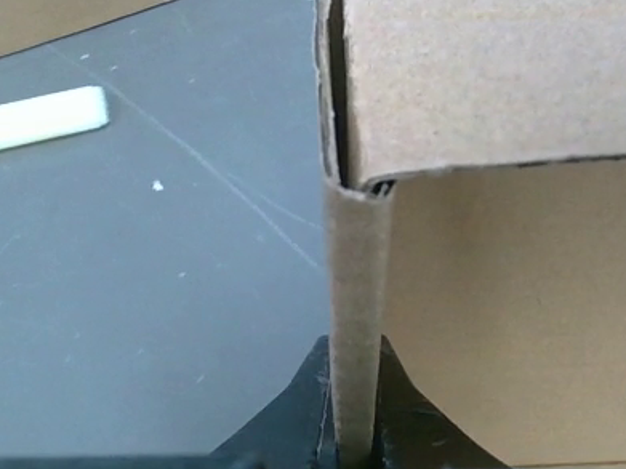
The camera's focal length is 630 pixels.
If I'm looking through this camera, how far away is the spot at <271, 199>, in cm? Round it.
I'd say 29 centimetres.
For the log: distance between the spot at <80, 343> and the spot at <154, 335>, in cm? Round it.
3 centimetres or so.
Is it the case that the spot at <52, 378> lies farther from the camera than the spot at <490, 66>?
yes
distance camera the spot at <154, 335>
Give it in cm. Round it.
Around 26 centimetres.
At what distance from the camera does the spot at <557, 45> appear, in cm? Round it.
The spot at <557, 45> sits about 7 centimetres away.
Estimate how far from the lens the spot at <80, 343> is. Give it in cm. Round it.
It's about 26 centimetres away.
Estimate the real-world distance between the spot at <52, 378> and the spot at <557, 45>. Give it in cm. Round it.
Estimated: 23 centimetres.
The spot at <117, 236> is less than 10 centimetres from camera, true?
no
